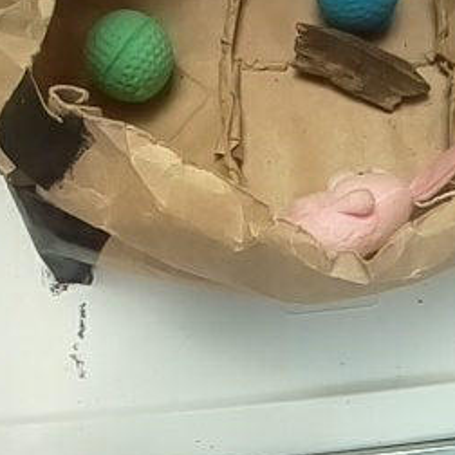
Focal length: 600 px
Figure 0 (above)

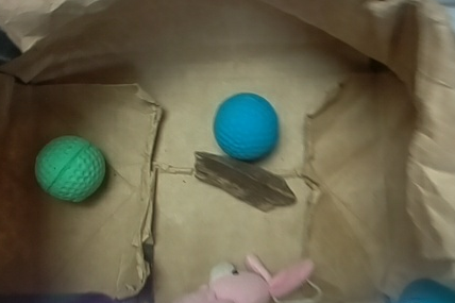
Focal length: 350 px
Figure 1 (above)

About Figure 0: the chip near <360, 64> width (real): 1.0 in
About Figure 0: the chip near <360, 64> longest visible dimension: 2.7 in
